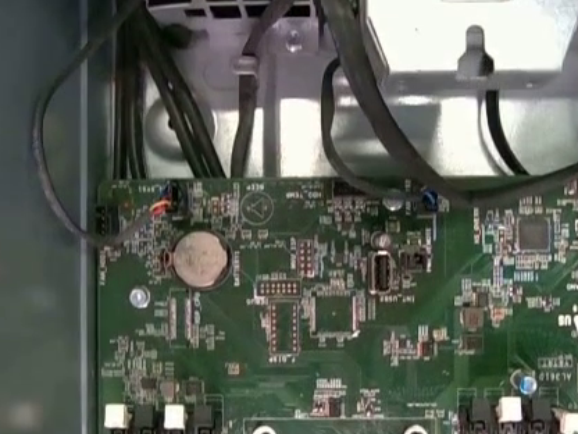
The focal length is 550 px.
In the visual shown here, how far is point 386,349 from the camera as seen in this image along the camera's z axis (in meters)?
0.199

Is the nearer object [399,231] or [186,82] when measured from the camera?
[399,231]

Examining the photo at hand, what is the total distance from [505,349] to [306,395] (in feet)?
0.247

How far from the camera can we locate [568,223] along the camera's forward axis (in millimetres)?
200

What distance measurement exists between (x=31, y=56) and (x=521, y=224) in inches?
6.85

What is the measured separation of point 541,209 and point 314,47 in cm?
10.7

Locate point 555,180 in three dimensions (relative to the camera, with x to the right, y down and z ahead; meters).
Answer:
(0.094, -0.013, 0.193)

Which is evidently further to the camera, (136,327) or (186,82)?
(186,82)

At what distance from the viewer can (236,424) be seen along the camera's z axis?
0.199m

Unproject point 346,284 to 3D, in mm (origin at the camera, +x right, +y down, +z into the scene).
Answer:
(21, 25, 202)

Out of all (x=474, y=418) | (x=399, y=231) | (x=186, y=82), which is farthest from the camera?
(x=186, y=82)

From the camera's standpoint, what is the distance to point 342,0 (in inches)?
5.48

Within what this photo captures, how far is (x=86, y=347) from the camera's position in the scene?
20.0 cm

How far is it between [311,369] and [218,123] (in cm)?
10.4

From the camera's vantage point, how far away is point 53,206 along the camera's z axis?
0.568 ft

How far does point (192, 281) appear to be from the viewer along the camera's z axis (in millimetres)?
200

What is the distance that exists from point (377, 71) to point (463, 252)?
92 millimetres

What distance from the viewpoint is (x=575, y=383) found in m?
0.194

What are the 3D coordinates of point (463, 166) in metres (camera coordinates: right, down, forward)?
(0.069, -0.020, 0.217)

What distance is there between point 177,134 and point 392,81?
0.369 ft

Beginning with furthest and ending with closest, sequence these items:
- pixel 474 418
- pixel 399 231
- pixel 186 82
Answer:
pixel 186 82 > pixel 399 231 > pixel 474 418

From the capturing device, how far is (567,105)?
8.57 inches
